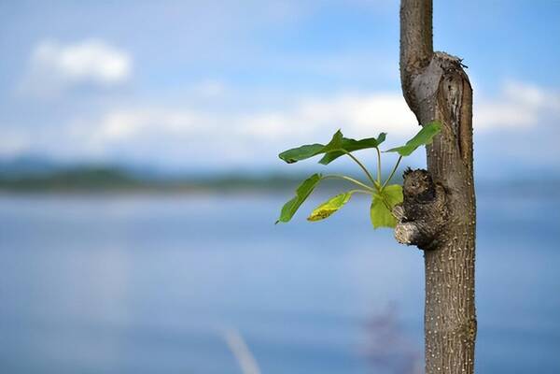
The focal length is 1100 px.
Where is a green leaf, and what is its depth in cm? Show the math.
Pixel: (330, 149)
Edges: (278, 156), (385, 137)
Size in pixels = √((385 - 278)² + (156 - 137)²) = 109 px
Physical size ≈ 10.0 cm
Depth = focal length · physical size / size in pixels = 1100 · 10.0 / 109 = 100.9 cm
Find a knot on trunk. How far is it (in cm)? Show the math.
Pixel: (420, 210)
Edges: (418, 247), (423, 169)
Size in pixels = √((423 - 418)² + (247 - 169)²) = 78 px
Physical size ≈ 7.3 cm
Depth = focal length · physical size / size in pixels = 1100 · 7.3 / 78 = 102.9 cm
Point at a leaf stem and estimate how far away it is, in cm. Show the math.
Pixel: (350, 179)
Edges: (323, 176), (374, 190)
Size in pixels = √((374 - 323)² + (190 - 176)²) = 53 px
Physical size ≈ 5.0 cm
Depth = focal length · physical size / size in pixels = 1100 · 5.0 / 53 = 103.8 cm
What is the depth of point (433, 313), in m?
1.031
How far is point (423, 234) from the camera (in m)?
1.024
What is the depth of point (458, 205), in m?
1.032
